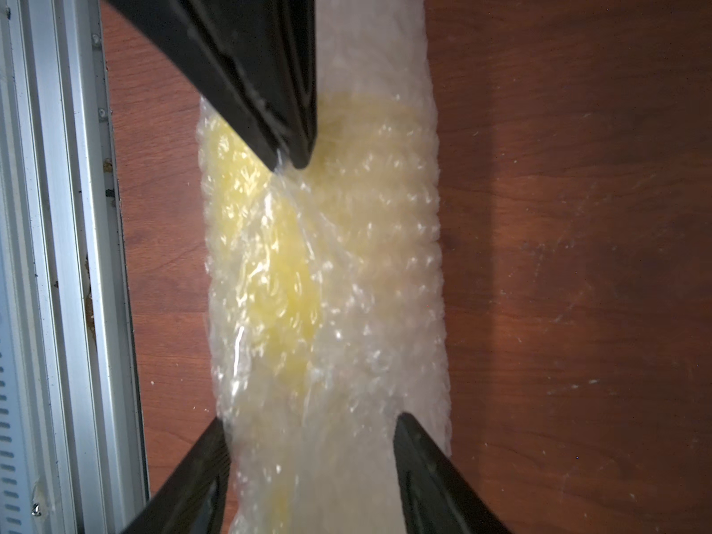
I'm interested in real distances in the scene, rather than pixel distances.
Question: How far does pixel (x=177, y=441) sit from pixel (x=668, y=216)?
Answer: 296 mm

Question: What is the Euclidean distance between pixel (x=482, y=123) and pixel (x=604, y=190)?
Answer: 59 mm

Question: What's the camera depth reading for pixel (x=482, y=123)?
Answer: 148 mm

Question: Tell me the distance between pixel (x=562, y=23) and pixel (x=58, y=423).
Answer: 395 mm

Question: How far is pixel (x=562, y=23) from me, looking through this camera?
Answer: 139 mm

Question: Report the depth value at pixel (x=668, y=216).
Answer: 146 mm

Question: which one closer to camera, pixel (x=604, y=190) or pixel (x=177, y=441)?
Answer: Pixel (x=604, y=190)

